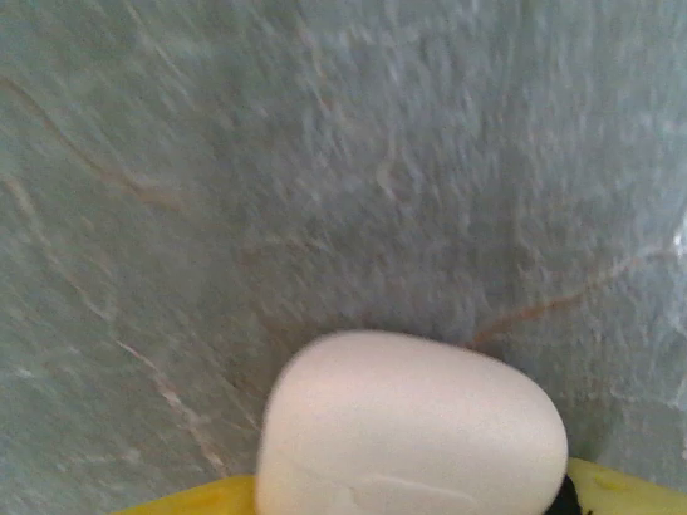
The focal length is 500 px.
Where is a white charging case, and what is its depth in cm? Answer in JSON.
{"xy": [415, 452], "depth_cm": 6.5}
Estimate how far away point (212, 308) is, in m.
0.080
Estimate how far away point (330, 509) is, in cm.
7.0
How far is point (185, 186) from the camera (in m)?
0.071
